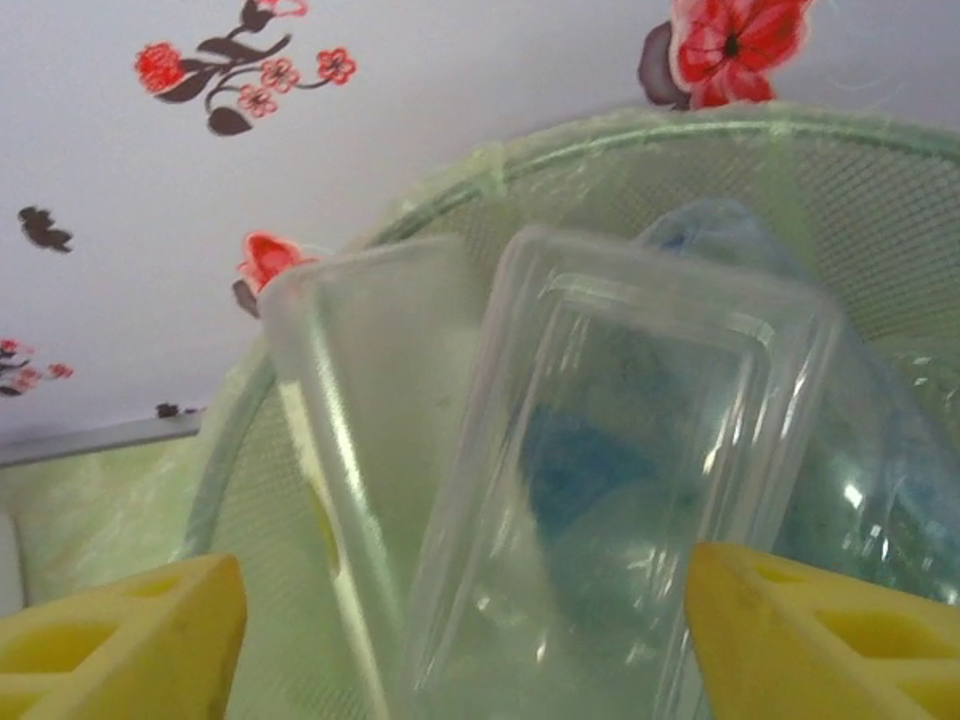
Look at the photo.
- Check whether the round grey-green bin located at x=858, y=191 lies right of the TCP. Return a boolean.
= True
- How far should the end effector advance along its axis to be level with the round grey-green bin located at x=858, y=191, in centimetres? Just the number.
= 13
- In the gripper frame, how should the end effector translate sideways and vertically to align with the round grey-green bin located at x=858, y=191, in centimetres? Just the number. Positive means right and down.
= (13, -3)
